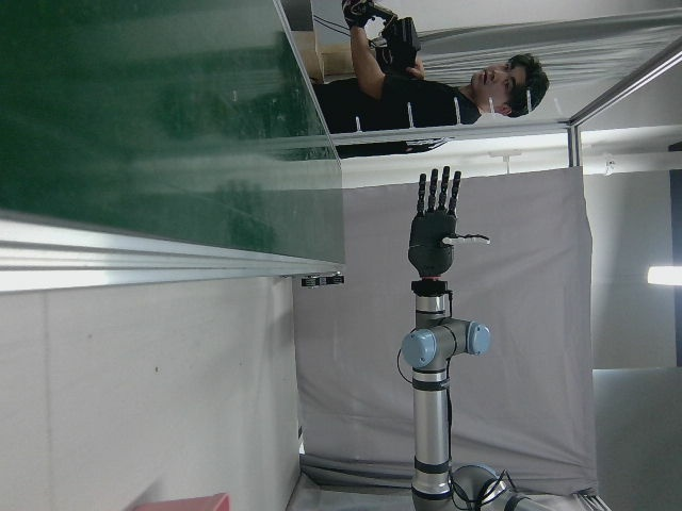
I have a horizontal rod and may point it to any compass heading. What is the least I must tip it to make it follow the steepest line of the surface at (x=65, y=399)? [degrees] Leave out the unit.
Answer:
0
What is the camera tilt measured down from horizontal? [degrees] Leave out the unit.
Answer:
5
